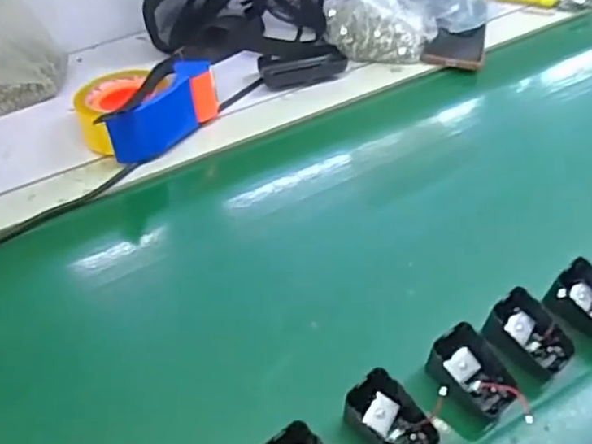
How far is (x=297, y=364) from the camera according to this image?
1.675 ft

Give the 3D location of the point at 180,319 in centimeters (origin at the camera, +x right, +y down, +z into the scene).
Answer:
(-13.9, 11.7, 70.3)

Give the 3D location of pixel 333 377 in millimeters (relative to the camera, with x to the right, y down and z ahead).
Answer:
(31, 130, 500)

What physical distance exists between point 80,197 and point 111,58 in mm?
313

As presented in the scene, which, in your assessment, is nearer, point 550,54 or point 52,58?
point 52,58

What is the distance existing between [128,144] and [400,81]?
0.378 m

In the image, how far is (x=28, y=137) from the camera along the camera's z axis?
2.273ft

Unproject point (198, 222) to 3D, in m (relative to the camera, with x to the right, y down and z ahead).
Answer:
(-0.122, 0.001, 0.736)

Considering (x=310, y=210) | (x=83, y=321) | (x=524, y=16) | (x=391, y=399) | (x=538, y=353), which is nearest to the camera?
(x=391, y=399)

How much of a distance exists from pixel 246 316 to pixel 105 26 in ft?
1.537

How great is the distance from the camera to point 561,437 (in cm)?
46.9

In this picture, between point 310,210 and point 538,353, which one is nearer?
point 538,353

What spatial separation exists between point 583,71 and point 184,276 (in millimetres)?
605

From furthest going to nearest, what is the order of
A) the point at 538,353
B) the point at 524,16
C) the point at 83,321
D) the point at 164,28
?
the point at 524,16 > the point at 164,28 > the point at 83,321 > the point at 538,353

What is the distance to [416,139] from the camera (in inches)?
30.39

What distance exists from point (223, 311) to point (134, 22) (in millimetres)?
467

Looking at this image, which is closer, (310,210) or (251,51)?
(310,210)

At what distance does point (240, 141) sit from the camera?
733mm

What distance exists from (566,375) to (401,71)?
1.473 feet

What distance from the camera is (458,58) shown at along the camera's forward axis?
0.824 meters

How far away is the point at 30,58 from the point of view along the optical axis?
27.99 inches

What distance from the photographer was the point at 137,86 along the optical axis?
692 millimetres

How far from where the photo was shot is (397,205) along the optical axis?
0.716 metres
